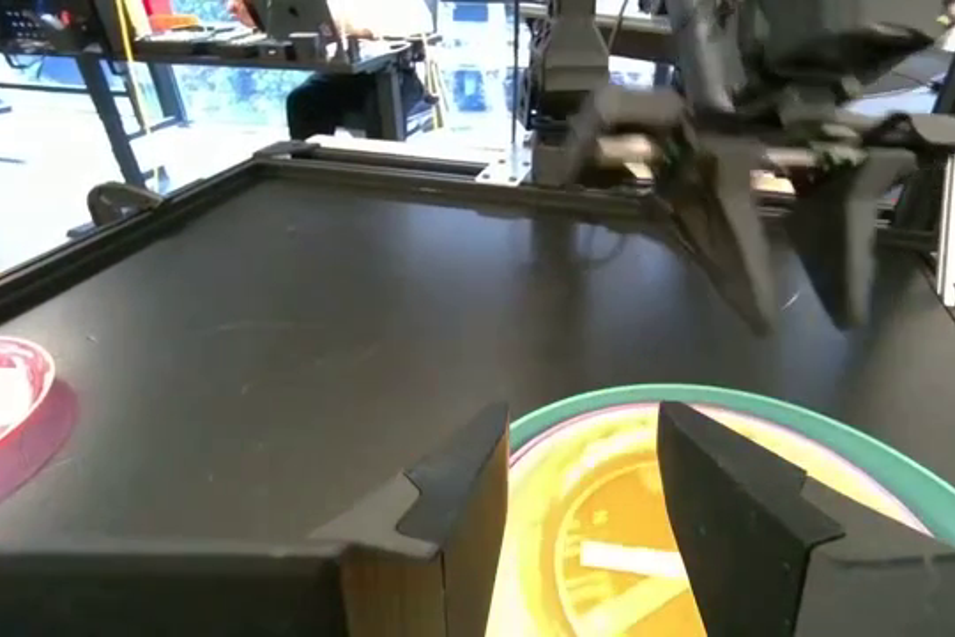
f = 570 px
- Advance the TCP 40cm along its approach direction: would it remain short of the pink plate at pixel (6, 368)?
- No.
- Does the end effector need a leftward or rightward shift to align with the pink plate?
- Left.
